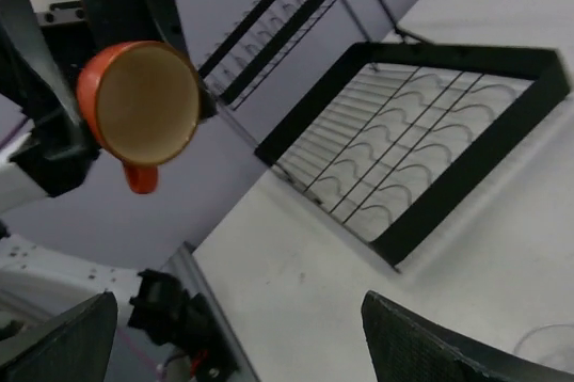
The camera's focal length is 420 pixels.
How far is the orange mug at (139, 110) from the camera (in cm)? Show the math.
True span ≈ 6.1 cm
Endpoints: (97, 141), (195, 72)
Span in the image = √((195 − 97)² + (141 − 72)²) = 120 px
Distance from the camera = focal length × true span / span in the image = 420 × 6.1 / 120 = 21.4 cm
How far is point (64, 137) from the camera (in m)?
0.247
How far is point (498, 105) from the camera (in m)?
0.509
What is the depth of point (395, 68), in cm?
71.4
